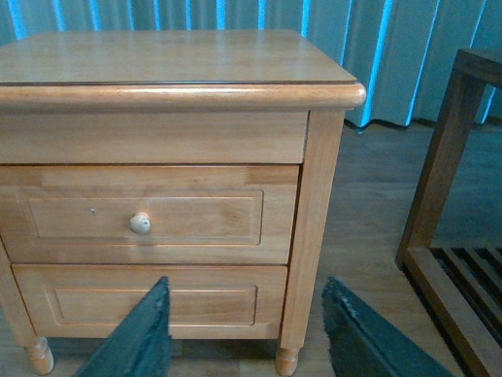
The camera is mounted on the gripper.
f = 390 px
Given the gripper's current pointing direction, how far ahead of the fingertips is the pale knob? Answer in a sentence. -> For the fingertips to be even with the pale knob, the arm must advance 30.0 cm.
The pale knob on the left side of the tool? -> yes
